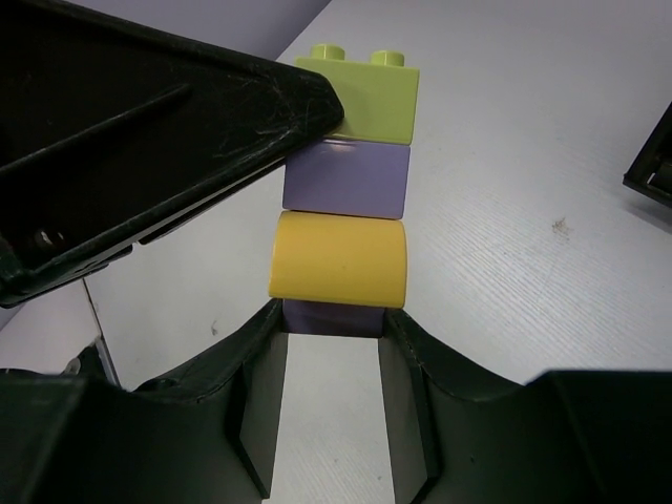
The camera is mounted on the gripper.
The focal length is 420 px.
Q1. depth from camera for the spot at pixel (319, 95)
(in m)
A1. Depth: 0.101 m.

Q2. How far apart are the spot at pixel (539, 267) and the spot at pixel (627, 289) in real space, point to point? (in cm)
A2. Approximately 6.0 cm.

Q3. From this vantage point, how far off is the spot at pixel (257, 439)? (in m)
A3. Roughly 0.092 m.

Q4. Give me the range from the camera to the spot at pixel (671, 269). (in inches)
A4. Maybe 11.3 in.

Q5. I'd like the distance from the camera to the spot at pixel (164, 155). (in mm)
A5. Its depth is about 97 mm.

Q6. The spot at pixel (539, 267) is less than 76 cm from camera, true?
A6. Yep.

